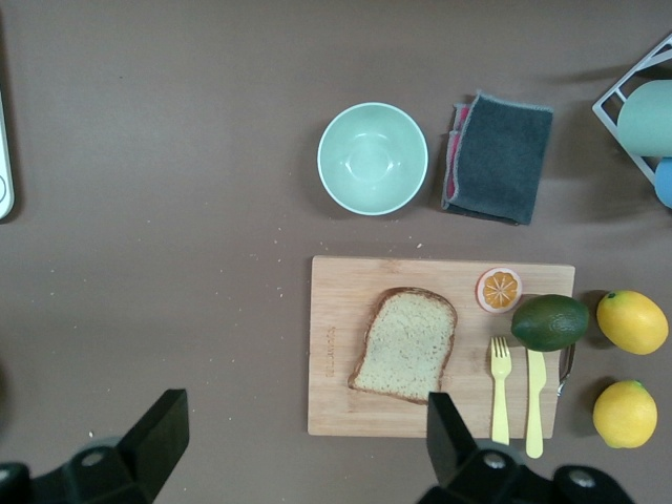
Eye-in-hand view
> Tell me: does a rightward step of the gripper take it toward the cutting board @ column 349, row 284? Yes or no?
Yes
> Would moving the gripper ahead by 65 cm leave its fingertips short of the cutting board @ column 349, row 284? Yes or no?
No
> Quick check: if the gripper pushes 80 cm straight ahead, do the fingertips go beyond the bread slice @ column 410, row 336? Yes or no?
Yes
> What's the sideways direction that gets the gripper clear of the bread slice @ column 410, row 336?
Left
